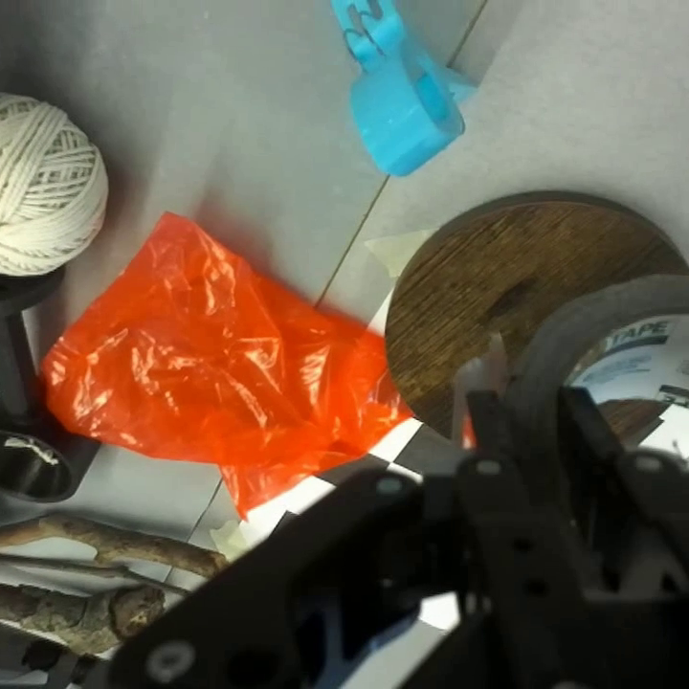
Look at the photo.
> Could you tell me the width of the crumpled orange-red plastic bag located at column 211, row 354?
approx. 0.180 m
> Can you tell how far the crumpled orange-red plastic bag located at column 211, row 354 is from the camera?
approx. 0.389 m
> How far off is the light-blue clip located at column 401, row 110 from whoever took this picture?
approx. 0.215 m
